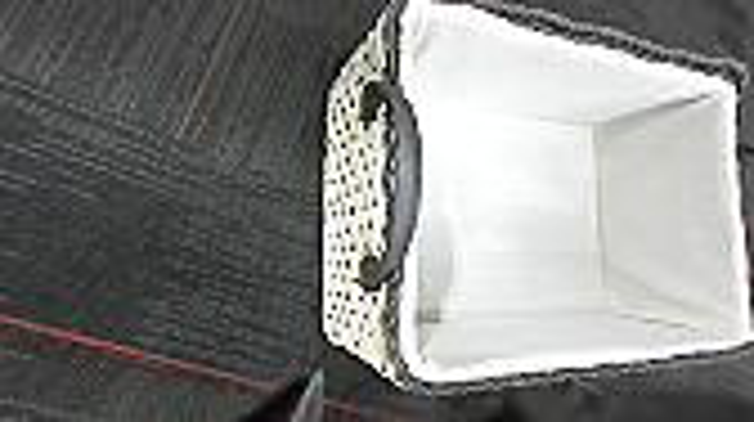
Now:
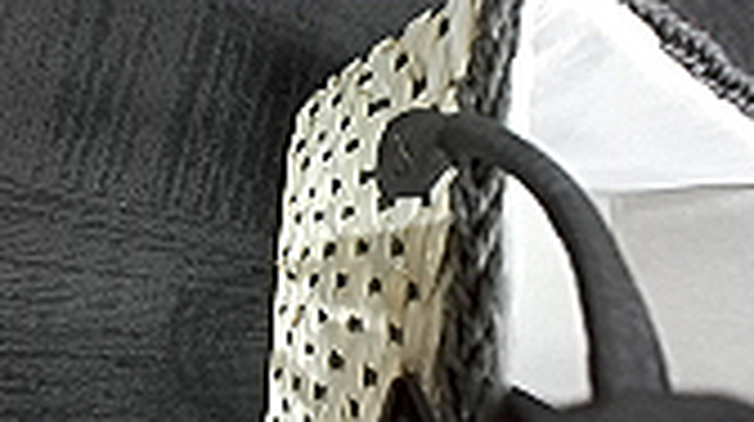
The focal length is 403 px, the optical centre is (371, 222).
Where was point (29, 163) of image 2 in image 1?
[280, 172]
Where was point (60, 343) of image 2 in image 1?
[278, 286]
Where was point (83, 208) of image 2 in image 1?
[303, 202]
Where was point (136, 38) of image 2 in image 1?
hidden
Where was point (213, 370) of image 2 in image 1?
hidden
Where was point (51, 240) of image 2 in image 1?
[284, 219]
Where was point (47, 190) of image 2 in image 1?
[286, 189]
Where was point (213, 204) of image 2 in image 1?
hidden
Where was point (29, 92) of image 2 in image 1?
[287, 131]
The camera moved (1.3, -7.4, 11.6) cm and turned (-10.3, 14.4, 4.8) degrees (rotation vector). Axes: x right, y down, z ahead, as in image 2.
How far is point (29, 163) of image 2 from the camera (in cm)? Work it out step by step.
In image 1: (280, 172)
Lens distortion: small
With the camera's turn undone = (280, 172) rotated by (10.3, -14.4, -4.8) degrees = (150, 100)
Shift in x = 150 - 29 = 121 px
Pixels from centre = 150 - 371 = -221 px
Depth = (focal length * move right - pixels from centre * move ahead) / shift = (403 * 1.3 - (-221) * 11.6) / 121 = (523.9 - (-2563.6)) / 121 = 3087.5 / 121 = 25.5 cm
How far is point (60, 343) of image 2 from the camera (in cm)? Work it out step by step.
In image 1: (278, 286)
Lens distortion: small
With the camera's turn undone = (278, 286) rotated by (10.3, -14.4, -4.8) degrees = (168, 228)
Shift in y = 228 - 343 = -115 px
Pixels from centre = 228 - 222 = 6 px
Depth = (focal length * move down - pixels from centre * move ahead) / shift = (403 * (-7.4) - 6 * 11.6) / (-115) = (-2982.2 - 69.6) / (-115) = -3051.8 / (-115) = 26.5 cm
